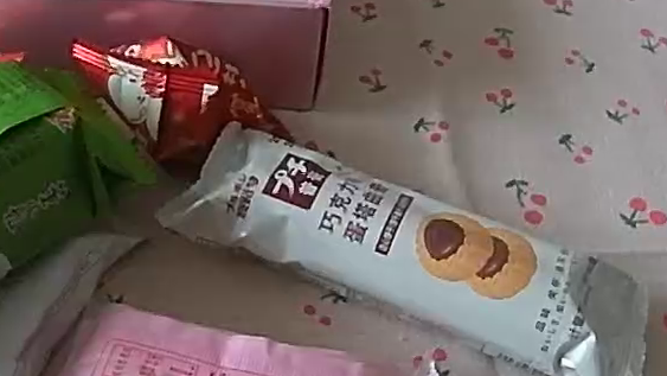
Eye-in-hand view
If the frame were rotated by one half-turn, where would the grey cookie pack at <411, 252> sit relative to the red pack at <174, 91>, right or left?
left

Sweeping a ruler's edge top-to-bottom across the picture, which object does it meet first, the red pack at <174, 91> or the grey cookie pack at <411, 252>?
the red pack

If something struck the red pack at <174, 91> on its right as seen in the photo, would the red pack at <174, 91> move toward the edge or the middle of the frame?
the edge

